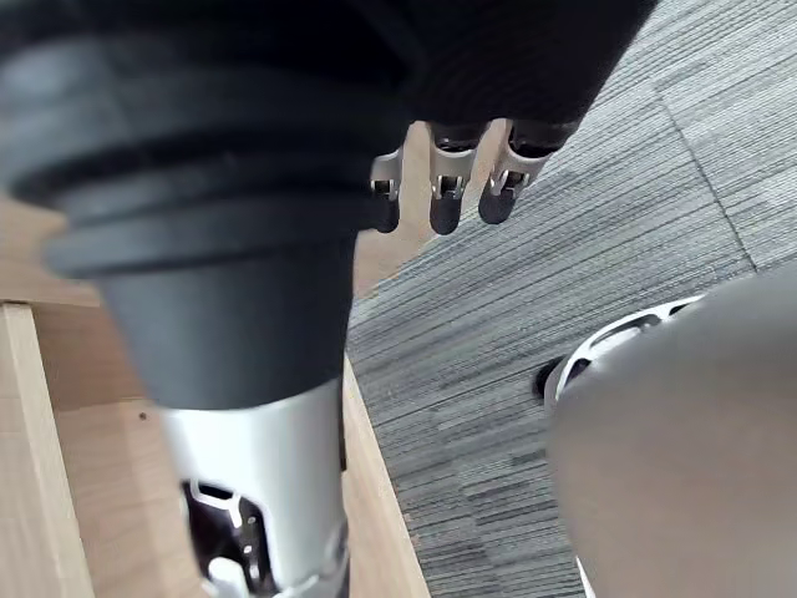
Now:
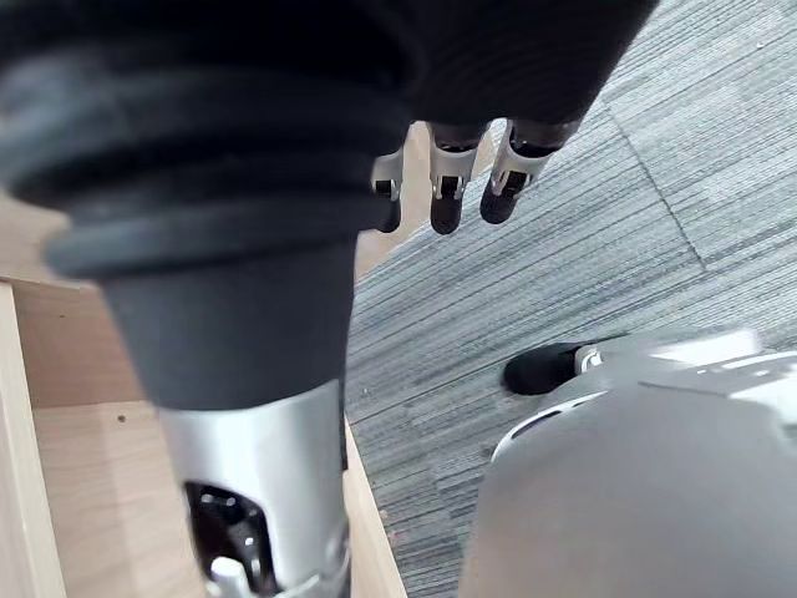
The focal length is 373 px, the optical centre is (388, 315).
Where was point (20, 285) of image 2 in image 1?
[40, 306]
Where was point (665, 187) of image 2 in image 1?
[721, 187]
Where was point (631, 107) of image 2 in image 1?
[687, 97]
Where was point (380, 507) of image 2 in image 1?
[404, 511]
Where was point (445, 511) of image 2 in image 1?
[471, 518]
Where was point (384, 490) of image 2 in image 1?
[408, 493]
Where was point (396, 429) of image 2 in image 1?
[421, 433]
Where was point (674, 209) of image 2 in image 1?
[729, 212]
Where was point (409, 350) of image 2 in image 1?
[435, 353]
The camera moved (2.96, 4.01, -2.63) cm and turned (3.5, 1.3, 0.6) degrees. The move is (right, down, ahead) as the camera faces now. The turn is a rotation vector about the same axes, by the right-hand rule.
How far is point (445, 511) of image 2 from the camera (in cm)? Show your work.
Same point in image 1: (471, 518)
Lens distortion: small
Without the rotation = (471, 518) rotated by (-3.5, -1.3, -0.6) degrees = (467, 547)
Parallax in y = 547 - 511 = 36 px
Pixels from centre = 547 - 315 = 232 px
Depth = (focal length * move down - pixels from centre * move ahead) / parallax = (373 * 4.01 - 232 * (-2.63)) / 36 = (1495.73 - (-610.16)) / 36 = 2105.89 / 36 = 58.5 cm
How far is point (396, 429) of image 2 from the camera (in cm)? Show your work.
Same point in image 1: (421, 433)
Lens distortion: small
Without the rotation = (421, 433) rotated by (-3.5, -1.3, -0.6) degrees = (414, 458)
Parallax in y = 458 - 429 = 29 px
Pixels from centre = 458 - 315 = 143 px
Depth = (focal length * move down - pixels from centre * move ahead) / parallax = (373 * 4.01 - 143 * (-2.63)) / 29 = (1495.73 - (-376.09)) / 29 = 1871.82 / 29 = 64.5 cm
